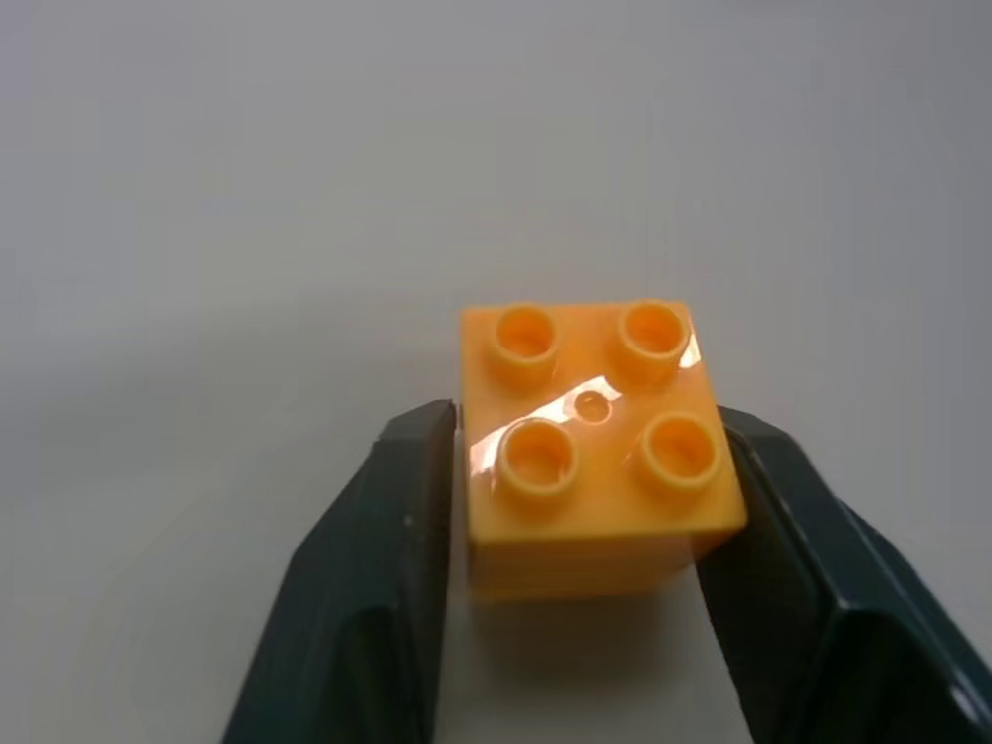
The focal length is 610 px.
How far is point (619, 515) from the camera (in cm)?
7.2
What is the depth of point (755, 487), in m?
0.071
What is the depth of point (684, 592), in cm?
8.8
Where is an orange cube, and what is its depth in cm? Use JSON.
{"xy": [600, 473], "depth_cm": 7.5}
